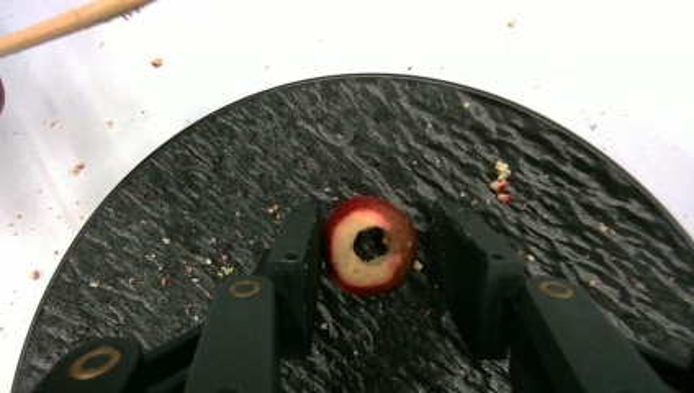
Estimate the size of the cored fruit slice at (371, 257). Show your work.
True size ≈ 2.8 cm
Opposite edges: (371, 197), (371, 293)
Apparent size = 293 − 197 = 96 px
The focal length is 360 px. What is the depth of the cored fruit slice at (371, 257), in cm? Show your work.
Distance = focal length × true size / apparent size = 360 × 2.8 / 96 = 10.5 cm
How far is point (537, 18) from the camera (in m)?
0.14
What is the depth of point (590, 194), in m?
0.10
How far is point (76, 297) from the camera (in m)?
0.11
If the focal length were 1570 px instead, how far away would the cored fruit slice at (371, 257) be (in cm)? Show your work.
Distance = focal length × true size / apparent size = 1570 × 2.8 / 96 = 45.8 cm
